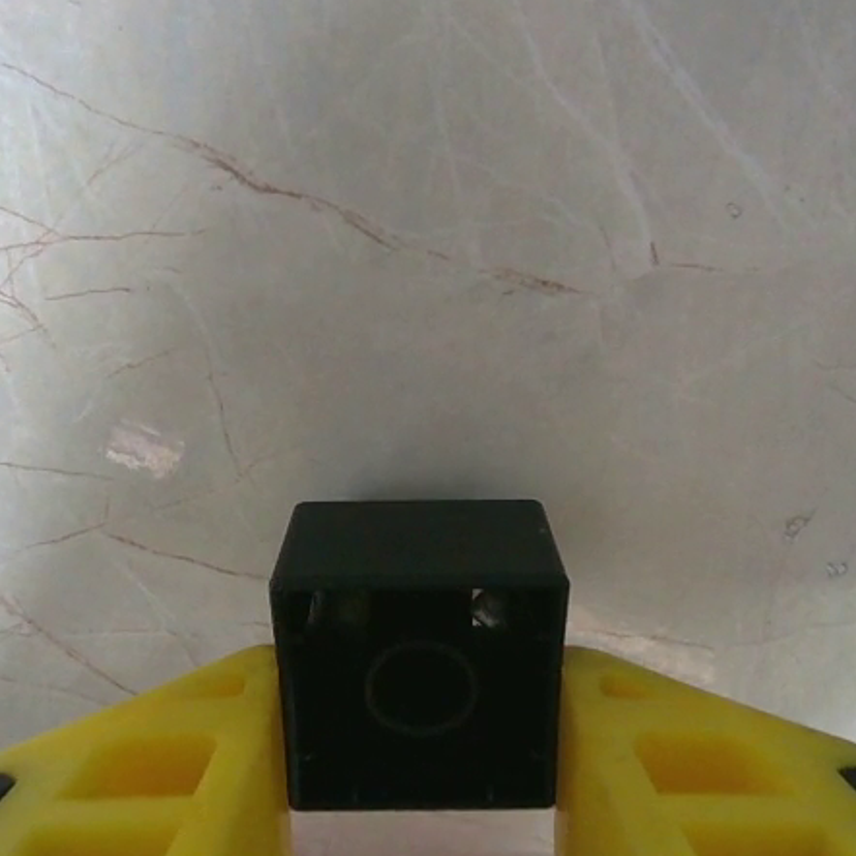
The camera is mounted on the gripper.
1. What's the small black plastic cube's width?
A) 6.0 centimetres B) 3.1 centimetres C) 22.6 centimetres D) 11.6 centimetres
B) 3.1 centimetres
